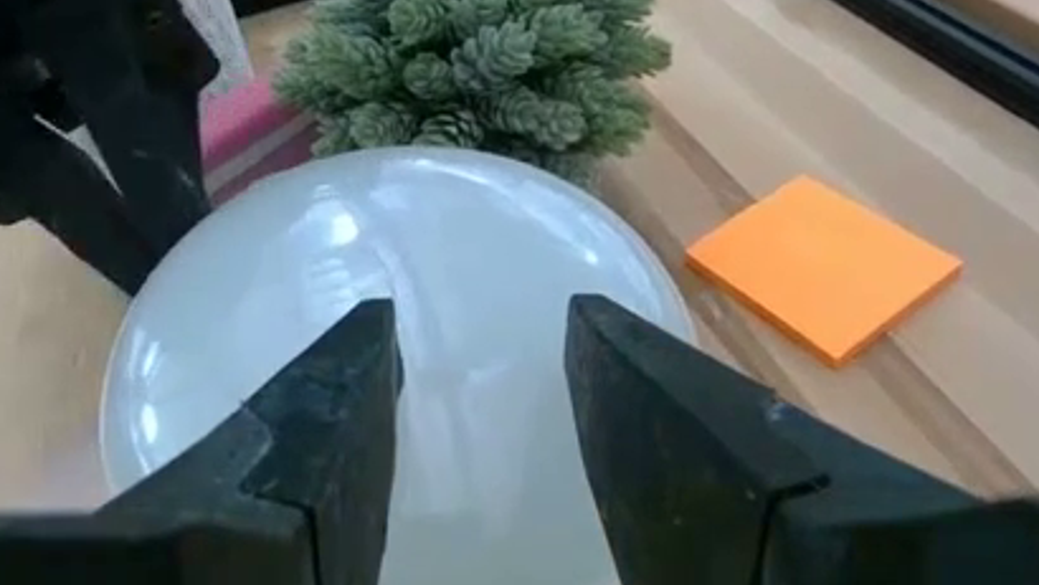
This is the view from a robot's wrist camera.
Q: open gripper how much for the orange sticky note (centimetres)? Tell me briefly.
A: About 7.4 centimetres across.
Q: Find the distance between the orange sticky note and the camera. [centimetres] Tell me briefly.
A: The orange sticky note sits about 33.9 centimetres away.
Q: From the camera, how far is the frosted white globe (centimetres)? Tell me briefly.
A: Close to 14.9 centimetres.
